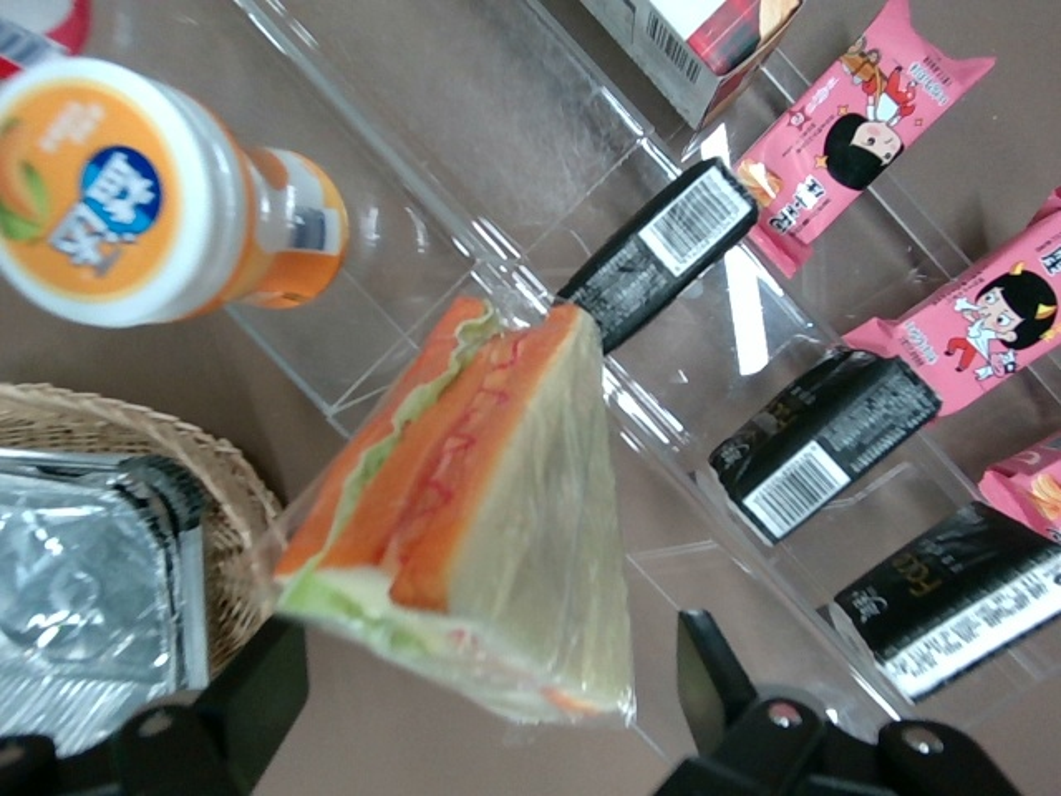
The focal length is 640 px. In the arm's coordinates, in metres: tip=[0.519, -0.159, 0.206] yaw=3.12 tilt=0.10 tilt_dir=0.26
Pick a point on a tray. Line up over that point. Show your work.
Tray: at (481, 148)
Where the gripper would land: (497, 618)
Gap right in the picture ≈ -0.038 m
Gap up in the picture ≈ 0.158 m
Picture right, in the arm's axes = (cos(yaw), sin(yaw)) = (cos(3.12), sin(3.12)) = (-1.000, 0.022)
Picture up, in the arm's axes = (-sin(yaw), cos(yaw)) = (-0.022, -1.000)
Move = gap right × picture right + gap up × picture up = -0.038 × (-1.000, 0.022) + 0.158 × (-0.022, -1.000) = (0.035, -0.159) m
Goal = tip + move = (0.519, -0.159) + (0.035, -0.159) = (0.554, -0.318) m
Distance to move = √(0.035² + (-0.159)²) = 0.163 m
Lined up to begin with (within 0.02 m)? 0.163 ≥ 0.02, so no
